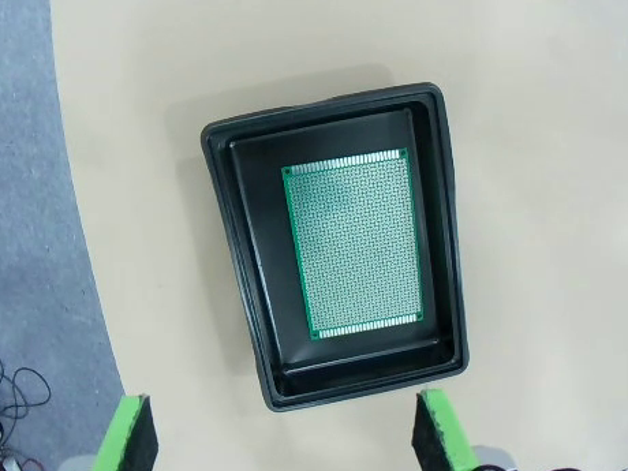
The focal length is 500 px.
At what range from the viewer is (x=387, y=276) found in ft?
1.055

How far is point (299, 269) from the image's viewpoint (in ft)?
1.038

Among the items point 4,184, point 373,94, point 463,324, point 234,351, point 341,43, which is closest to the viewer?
point 373,94

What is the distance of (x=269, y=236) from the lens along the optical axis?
309 millimetres

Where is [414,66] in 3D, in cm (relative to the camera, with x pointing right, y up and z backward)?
(6.3, 10.5, -28.9)

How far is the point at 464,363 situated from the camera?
1.019ft

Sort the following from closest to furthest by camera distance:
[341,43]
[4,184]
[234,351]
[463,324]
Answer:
[341,43] → [463,324] → [234,351] → [4,184]

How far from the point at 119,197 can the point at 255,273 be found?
0.100m

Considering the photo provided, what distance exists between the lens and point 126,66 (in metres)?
0.274

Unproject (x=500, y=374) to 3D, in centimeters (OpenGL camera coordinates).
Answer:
(14.7, -10.7, -35.5)

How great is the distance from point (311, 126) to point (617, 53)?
23.3 centimetres

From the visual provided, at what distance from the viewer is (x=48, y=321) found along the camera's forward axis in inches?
47.66

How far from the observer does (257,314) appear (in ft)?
0.964

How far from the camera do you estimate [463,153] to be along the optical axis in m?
0.306

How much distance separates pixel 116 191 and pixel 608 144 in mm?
343

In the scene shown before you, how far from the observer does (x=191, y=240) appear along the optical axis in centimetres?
30.8

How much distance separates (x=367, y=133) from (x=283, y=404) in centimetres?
18.3

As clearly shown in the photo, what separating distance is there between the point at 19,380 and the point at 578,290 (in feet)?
4.843

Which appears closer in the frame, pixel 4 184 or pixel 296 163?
pixel 296 163

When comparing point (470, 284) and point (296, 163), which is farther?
point (470, 284)

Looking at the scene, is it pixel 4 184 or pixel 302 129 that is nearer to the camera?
pixel 302 129

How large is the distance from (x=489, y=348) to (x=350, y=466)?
0.146m

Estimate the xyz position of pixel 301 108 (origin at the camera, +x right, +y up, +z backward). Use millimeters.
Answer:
(-7, 68, -259)
